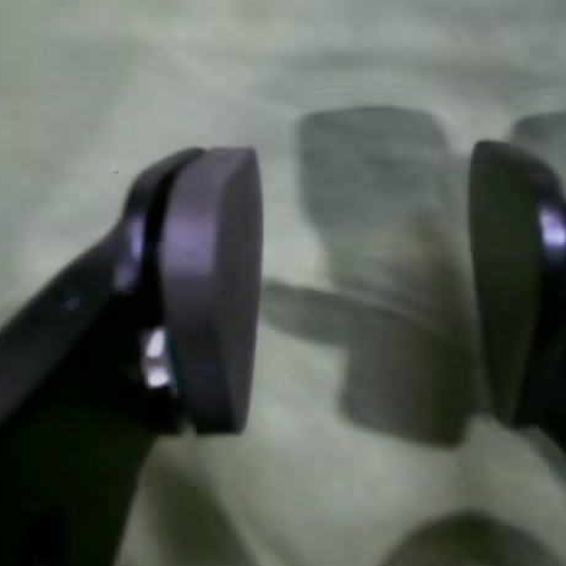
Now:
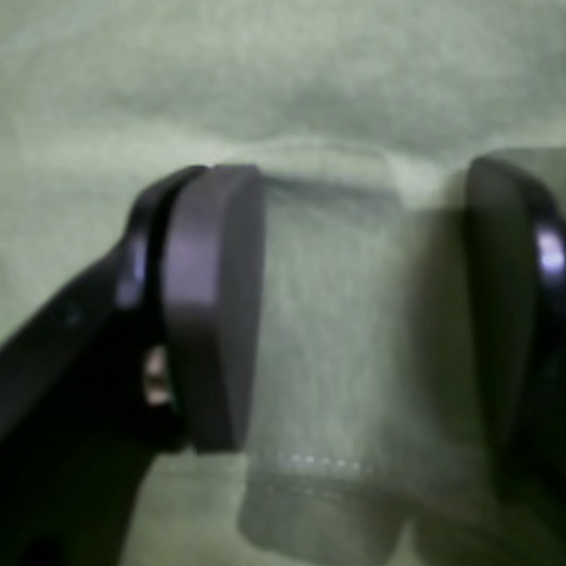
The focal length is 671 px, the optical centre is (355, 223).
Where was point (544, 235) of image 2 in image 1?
on the gripper
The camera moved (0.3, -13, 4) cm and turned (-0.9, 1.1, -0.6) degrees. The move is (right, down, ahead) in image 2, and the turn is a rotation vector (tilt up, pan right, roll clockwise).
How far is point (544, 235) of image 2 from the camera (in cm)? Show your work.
Match in image 1: it moves with the camera, so can't triangulate
Depth ≈ 8.3 cm
